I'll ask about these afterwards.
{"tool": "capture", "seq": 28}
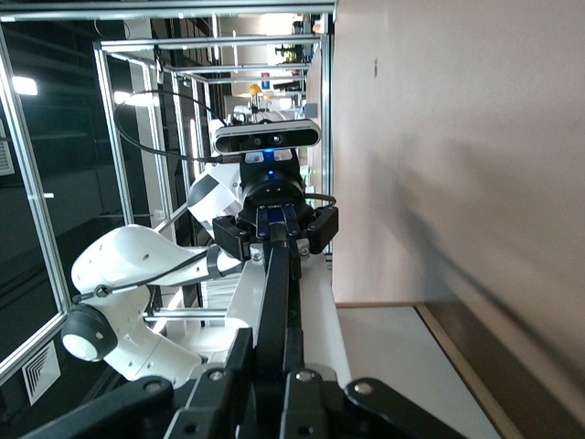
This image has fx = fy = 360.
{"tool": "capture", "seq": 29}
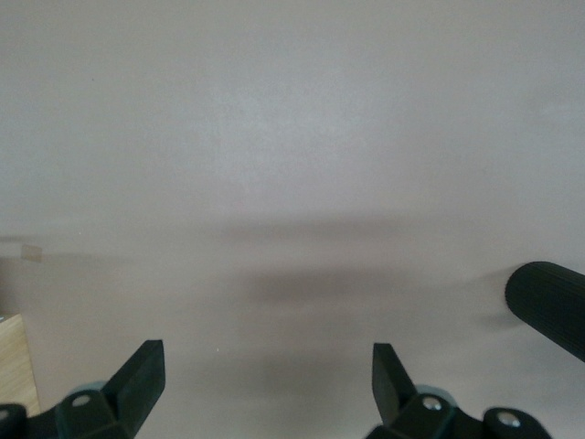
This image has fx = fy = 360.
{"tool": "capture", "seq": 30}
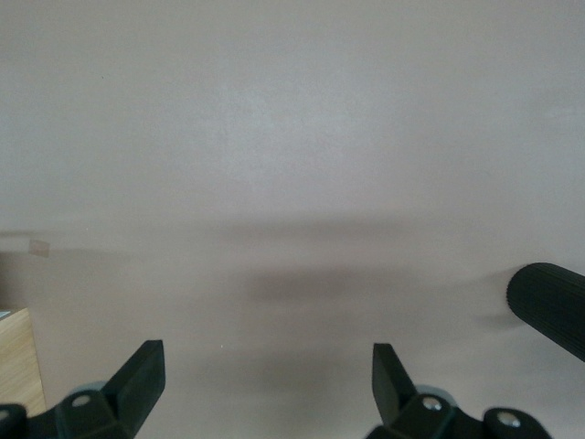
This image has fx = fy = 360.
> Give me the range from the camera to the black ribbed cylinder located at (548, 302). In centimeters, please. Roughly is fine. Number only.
44
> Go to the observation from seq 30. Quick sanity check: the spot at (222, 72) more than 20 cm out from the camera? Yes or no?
Yes
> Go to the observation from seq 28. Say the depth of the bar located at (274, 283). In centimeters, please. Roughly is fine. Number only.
20
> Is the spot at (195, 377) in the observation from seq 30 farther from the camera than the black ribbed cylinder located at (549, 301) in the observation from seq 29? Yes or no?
Yes
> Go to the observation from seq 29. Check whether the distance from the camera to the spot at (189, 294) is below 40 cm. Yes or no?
No
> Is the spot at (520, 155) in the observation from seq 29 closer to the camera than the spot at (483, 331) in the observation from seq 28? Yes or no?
No
